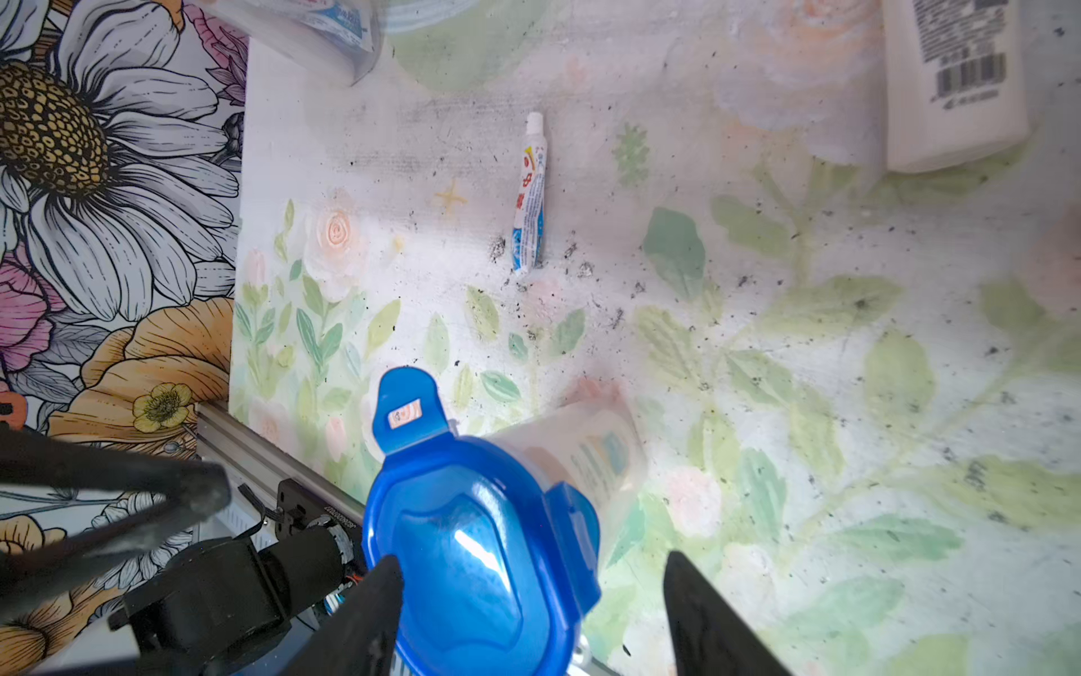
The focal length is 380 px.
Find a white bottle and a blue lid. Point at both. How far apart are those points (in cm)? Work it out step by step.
White bottle: at (959, 114), depth ≈ 15.1 cm
Blue lid: at (493, 545), depth ≈ 12.4 cm
Difference in the image plane ≈ 23.4 cm
Depth difference = 15.1 - 12.4 = 2.7 cm
Straight-line distance = √(difference in the image plane² + depth difference²) = √(23.4² + 2.7²) = 23.6 cm
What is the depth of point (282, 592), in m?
0.299
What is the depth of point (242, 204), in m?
0.424
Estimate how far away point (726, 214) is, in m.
0.210
